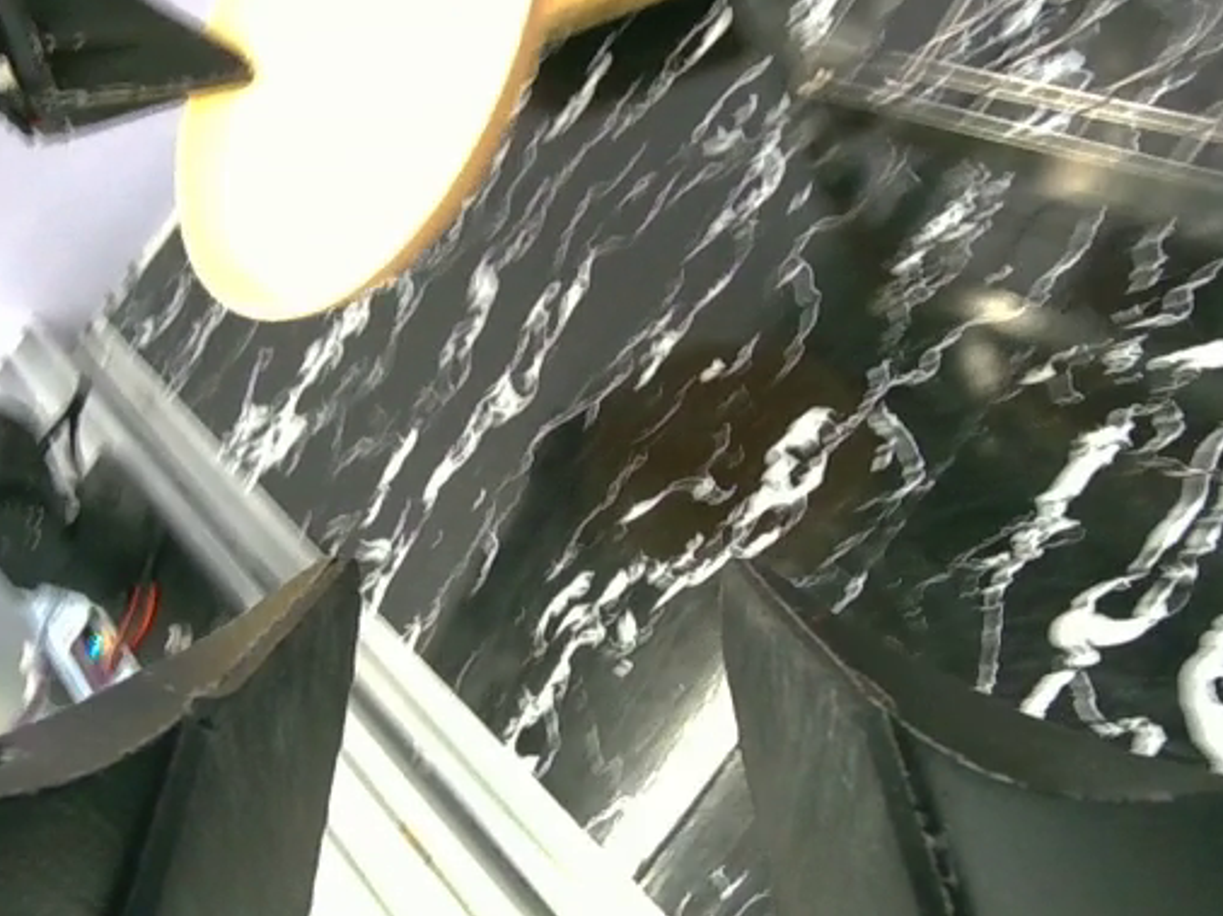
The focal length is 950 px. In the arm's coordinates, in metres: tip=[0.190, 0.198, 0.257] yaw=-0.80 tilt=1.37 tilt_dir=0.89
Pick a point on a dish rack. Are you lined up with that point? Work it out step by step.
Dish rack: at (1084, 25)
Going straight down, the gripper lands at: (881, 771)
Error right in the image ≈ 0.139 m
Error up in the image ≈ 0.301 m
Image right, in the arm's axes = (cos(yaw), sin(yaw)) = (cos(-0.80), sin(-0.80)) = (0.697, -0.717)
Image up, in the arm's axes = (-sin(yaw), cos(yaw)) = (0.717, 0.697)
Move = error right × image right + error up × image up = 0.139 × (0.697, -0.717) + 0.301 × (0.717, 0.697) = (0.313, 0.110) m
Goal = tip + move = (0.190, 0.198) + (0.313, 0.110) = (0.503, 0.308) m
Length of the move = √(0.313² + 0.110²) = 0.332 m
Lined up (within 0.02 m)? 0.332 ≥ 0.02, so no
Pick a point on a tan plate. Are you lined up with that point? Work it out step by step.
Tan plate: at (380, 6)
Going straight down, the gripper lands at: (881, 771)
Error right in the image ≈ -0.100 m
Error up in the image ≈ 0.260 m
Image right, in the arm's axes = (cos(yaw), sin(yaw)) = (cos(-0.80), sin(-0.80)) = (0.697, -0.717)
Image up, in the arm's axes = (-sin(yaw), cos(yaw)) = (0.717, 0.697)
Move = error right × image right + error up × image up = -0.100 × (0.697, -0.717) + 0.260 × (0.717, 0.697) = (0.117, 0.253) m
Goal = tip + move = (0.190, 0.198) + (0.117, 0.253) = (0.307, 0.451) m
Length of the move = √(0.117² + 0.253²) = 0.279 m
Lined up (within 0.02 m)? 0.279 ≥ 0.02, so no
